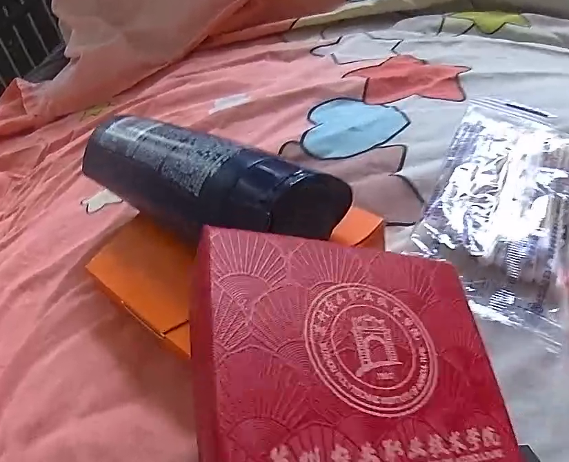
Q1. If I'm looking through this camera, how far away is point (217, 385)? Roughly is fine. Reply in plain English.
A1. 7cm.

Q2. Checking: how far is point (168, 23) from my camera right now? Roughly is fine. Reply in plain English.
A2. Close to 36cm.

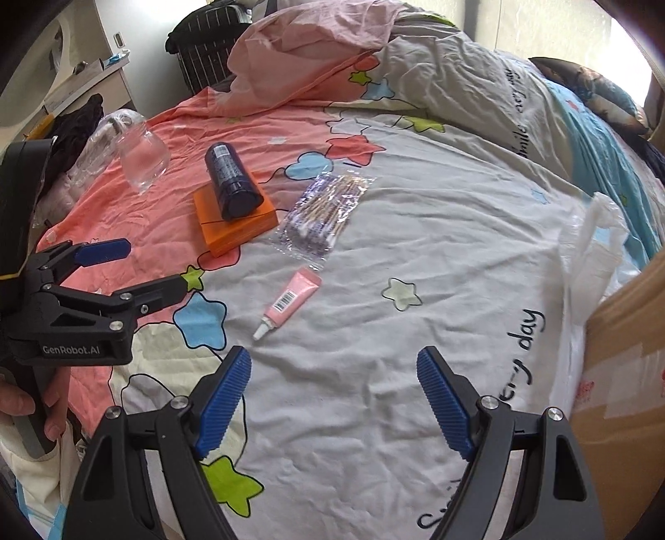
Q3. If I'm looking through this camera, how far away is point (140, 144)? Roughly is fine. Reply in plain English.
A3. 29cm.

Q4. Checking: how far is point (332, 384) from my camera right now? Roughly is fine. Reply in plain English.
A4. Close to 18cm.

